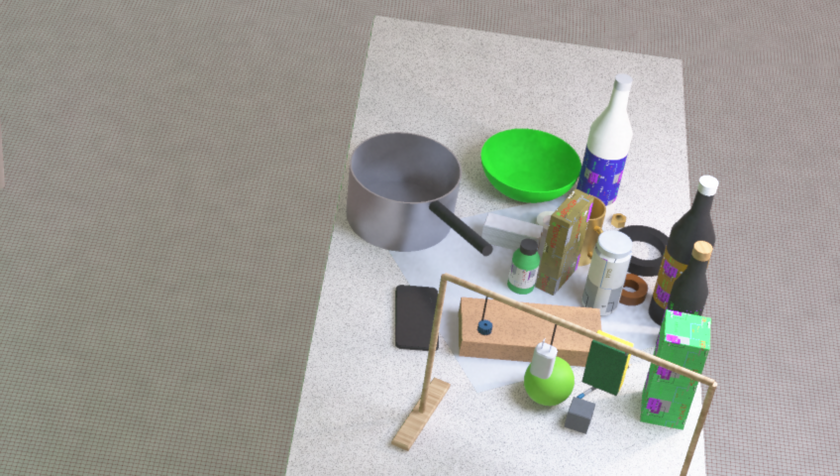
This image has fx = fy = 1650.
[request] Work out whether pixel (x=337, y=181) or the plug seen at (x=543, y=360) is the more distant one.
[reply] I'd go with pixel (x=337, y=181).
[request] I need to know: is the cube seen at (x=579, y=415) over 1 m from the camera? True or false?
[reply] true
[request] How far from the camera would you say pixel (x=504, y=310) is in meters?
[reply] Estimated at 2.79 m.
[request] How much distance separates the camera from the box seen at (x=667, y=386) in meters?
[reply] Somewhere near 2.63 m.
[request] Is it the case that pixel (x=137, y=93) is closer to the camera than pixel (x=276, y=366)? True or false?
[reply] false
[request] How far back from pixel (x=79, y=390) is pixel (x=137, y=69) along the optical axis in meters?
[reply] Depth difference is 0.90 m.
[request] In this picture, how far from the camera is pixel (x=641, y=6) in meters?
[reply] It's roughly 5.08 m from the lens.
